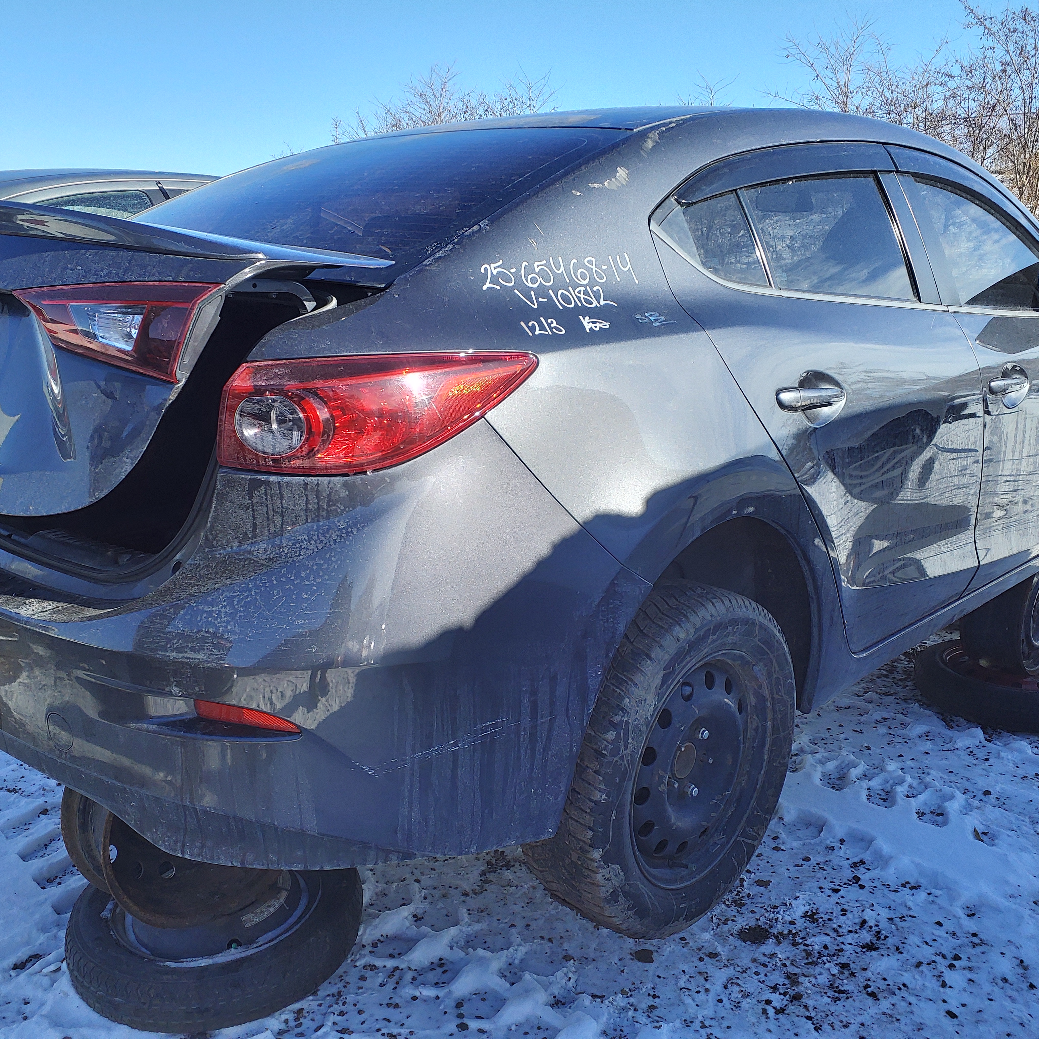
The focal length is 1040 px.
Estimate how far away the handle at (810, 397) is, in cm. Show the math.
Edges: (776, 400), (844, 397)
True size ≈ 12.6 cm
Size in pixels = √((844 - 776)² + (400 - 397)²) = 68 px
Depth = focal length · true size / size in pixels = 1040 · 12.6 / 68 = 192.7 cm
